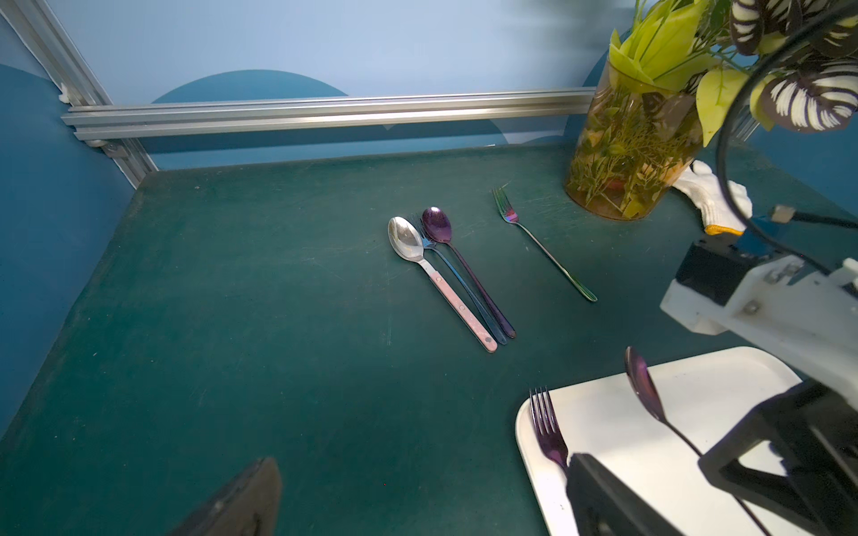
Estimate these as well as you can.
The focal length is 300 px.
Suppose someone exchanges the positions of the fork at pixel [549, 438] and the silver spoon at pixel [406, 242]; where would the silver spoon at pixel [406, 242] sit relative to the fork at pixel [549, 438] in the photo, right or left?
right
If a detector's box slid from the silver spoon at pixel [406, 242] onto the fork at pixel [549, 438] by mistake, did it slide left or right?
right
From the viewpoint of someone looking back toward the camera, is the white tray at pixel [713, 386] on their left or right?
left
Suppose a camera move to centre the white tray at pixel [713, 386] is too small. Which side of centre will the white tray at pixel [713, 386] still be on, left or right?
right
